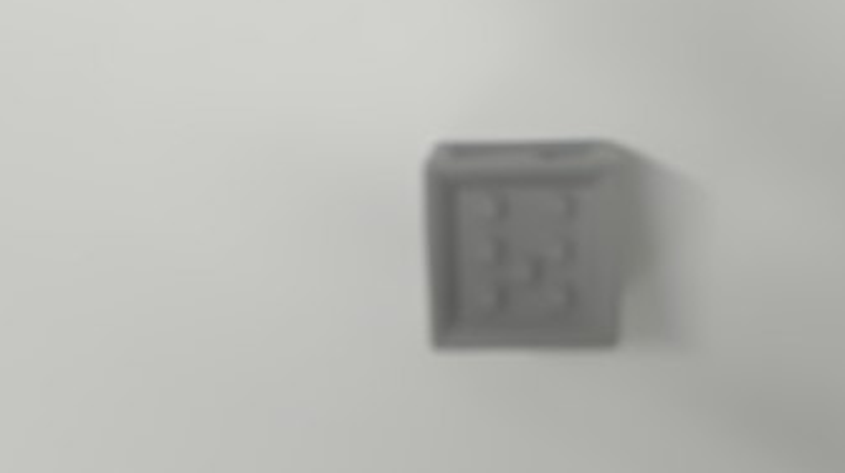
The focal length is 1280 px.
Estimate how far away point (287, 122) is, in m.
0.40
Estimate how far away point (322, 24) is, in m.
0.39
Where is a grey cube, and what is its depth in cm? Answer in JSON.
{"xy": [527, 216], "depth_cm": 35.9}
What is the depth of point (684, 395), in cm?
42.6
